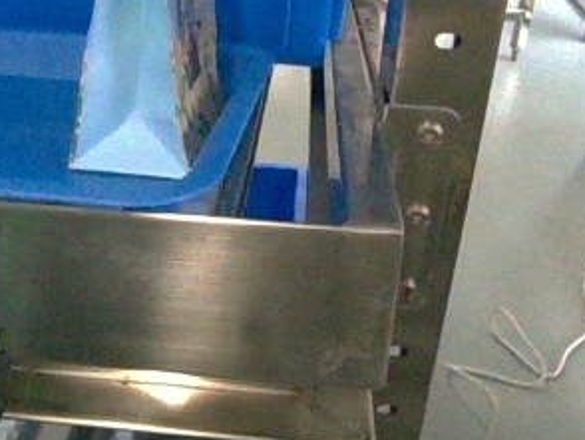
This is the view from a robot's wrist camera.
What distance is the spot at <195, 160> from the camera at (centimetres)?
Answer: 36 cm
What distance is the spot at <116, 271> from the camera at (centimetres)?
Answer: 29 cm
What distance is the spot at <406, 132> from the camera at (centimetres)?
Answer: 41 cm
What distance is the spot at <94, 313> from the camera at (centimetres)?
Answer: 30 cm
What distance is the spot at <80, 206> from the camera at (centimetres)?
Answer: 29 cm
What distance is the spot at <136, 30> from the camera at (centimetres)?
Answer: 34 cm
